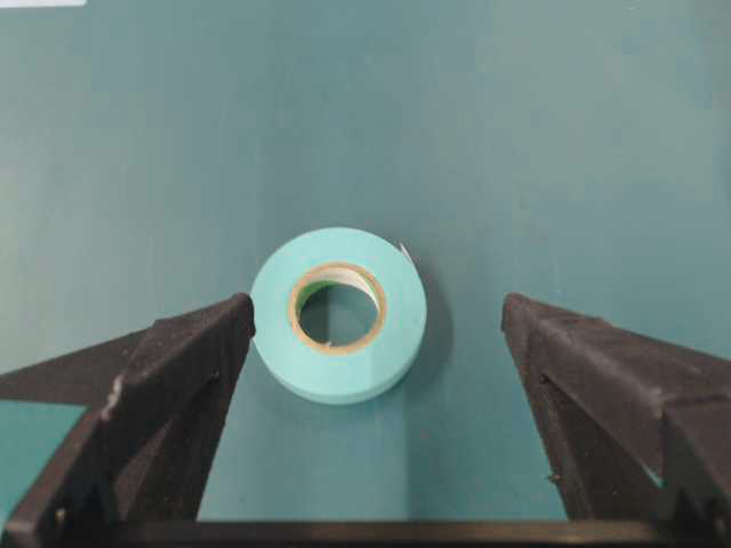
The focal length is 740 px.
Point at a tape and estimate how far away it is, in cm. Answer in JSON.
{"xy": [326, 373], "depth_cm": 21.5}
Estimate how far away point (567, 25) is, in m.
0.279
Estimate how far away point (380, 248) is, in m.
0.231
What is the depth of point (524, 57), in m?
0.274
